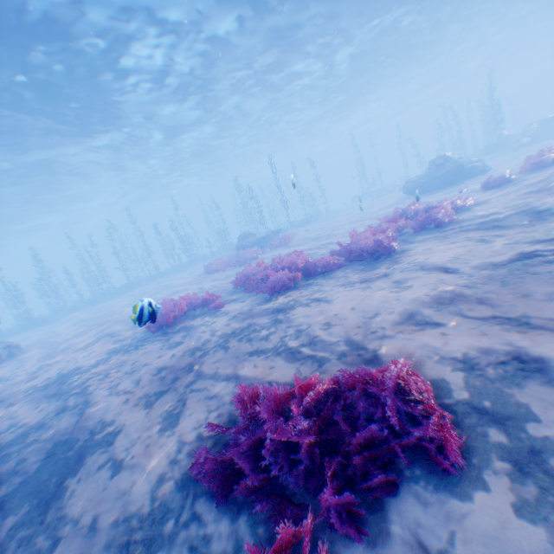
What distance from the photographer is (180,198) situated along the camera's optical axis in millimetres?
62688

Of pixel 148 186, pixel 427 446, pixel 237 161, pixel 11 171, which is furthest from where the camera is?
pixel 237 161

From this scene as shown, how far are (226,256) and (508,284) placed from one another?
1879 cm

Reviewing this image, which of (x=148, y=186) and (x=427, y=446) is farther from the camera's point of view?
(x=148, y=186)

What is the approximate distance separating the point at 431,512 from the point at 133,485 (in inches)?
127

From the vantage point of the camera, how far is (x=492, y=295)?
3.93 meters

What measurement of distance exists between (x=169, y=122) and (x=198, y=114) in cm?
269

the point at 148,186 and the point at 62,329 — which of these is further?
the point at 148,186

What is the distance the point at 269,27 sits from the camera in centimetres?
1686

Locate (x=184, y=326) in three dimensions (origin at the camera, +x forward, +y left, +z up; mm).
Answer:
(8039, 2676, -1445)

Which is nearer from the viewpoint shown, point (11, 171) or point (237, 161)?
point (11, 171)

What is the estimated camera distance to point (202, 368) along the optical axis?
5.11m

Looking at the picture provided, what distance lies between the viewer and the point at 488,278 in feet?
14.6

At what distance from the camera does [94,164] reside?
2756cm

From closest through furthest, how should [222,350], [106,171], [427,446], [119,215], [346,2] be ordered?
[427,446] → [222,350] → [346,2] → [106,171] → [119,215]

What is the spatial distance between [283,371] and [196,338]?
330 centimetres

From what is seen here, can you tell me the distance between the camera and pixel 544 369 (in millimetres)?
2500

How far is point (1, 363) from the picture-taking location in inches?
511

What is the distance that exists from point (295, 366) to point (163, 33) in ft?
60.4

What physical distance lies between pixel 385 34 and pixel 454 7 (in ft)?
18.9

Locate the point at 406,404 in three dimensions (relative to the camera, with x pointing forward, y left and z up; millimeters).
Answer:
(2529, -1182, -1166)

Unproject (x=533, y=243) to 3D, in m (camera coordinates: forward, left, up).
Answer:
(5.09, -4.72, 0.61)

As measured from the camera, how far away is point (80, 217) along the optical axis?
46.8m
